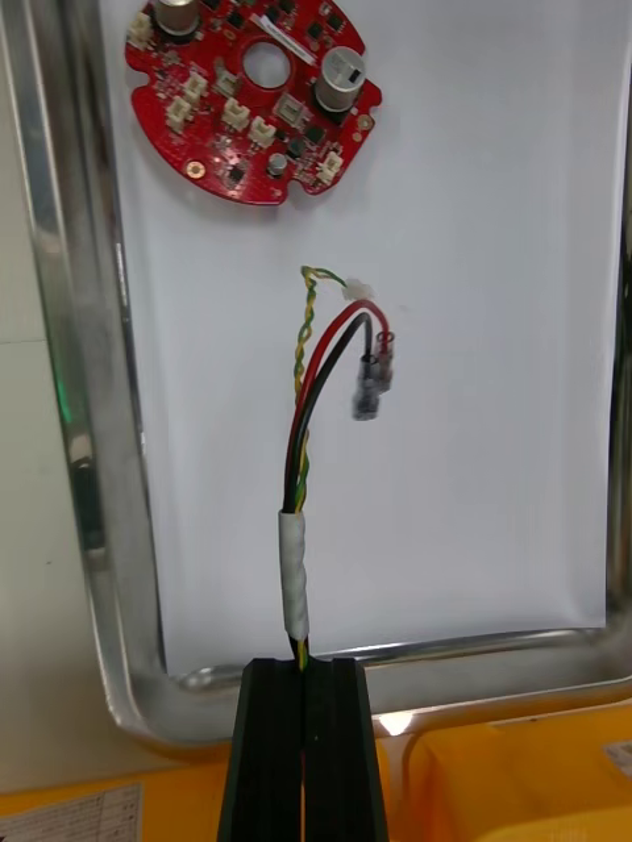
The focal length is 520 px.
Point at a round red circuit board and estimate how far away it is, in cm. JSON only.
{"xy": [250, 107], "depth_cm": 19.0}
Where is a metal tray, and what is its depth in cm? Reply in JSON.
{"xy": [65, 395], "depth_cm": 18.6}
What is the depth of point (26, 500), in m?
0.22
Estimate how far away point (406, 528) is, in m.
0.24
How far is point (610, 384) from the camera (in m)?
0.24
